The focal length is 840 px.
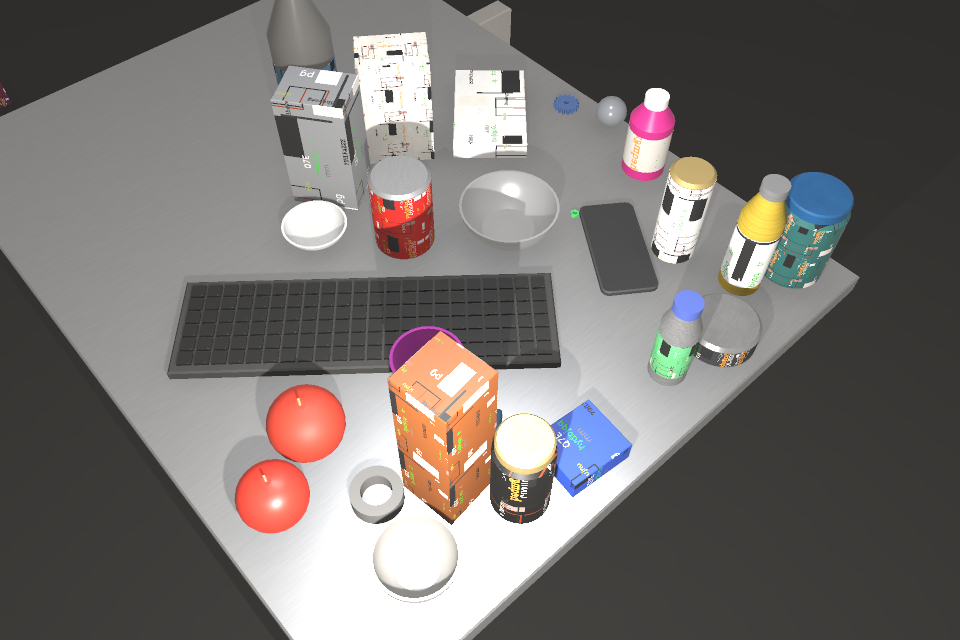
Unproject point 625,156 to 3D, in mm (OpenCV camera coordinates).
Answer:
(193, -217, 1114)

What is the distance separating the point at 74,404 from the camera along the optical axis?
1.94 metres

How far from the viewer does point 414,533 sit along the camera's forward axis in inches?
31.92

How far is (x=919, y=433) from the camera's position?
6.259ft

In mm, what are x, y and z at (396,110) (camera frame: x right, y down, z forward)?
(-107, -267, 1070)

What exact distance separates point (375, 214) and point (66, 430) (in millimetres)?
1279

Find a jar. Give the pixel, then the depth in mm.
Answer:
(810, 229), 925 mm

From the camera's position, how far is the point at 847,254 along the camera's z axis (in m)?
2.23

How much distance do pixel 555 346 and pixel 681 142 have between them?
172.4cm

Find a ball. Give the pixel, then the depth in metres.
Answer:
(611, 111), 1.152 metres

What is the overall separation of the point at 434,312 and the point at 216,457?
286 mm

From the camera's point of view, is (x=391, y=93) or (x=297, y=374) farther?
(x=391, y=93)

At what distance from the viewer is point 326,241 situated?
104.8 cm

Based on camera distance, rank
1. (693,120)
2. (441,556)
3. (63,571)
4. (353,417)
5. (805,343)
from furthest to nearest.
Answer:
(693,120), (805,343), (63,571), (353,417), (441,556)

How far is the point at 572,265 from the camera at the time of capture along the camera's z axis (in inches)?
40.63

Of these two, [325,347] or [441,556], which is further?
[325,347]

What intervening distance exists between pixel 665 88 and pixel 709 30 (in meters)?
0.36

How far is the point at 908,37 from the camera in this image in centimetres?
280.9

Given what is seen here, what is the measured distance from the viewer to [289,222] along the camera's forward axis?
1055 mm
